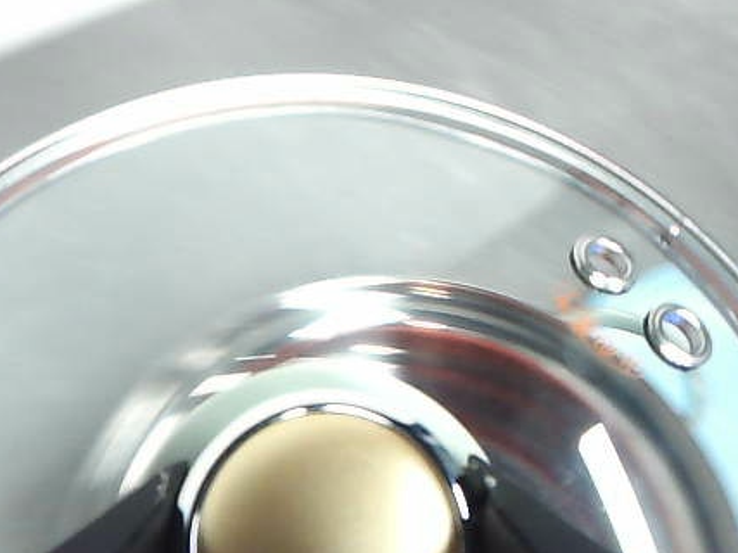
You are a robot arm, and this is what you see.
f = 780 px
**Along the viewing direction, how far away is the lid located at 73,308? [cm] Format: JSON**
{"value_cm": 50}

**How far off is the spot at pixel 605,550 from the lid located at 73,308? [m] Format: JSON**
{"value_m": 0.46}

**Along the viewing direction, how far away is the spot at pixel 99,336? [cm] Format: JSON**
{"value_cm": 48}

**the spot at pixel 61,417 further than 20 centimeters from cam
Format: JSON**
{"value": true}

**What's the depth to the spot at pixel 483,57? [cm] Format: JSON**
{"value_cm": 67}

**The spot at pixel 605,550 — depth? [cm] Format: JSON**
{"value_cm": 10}

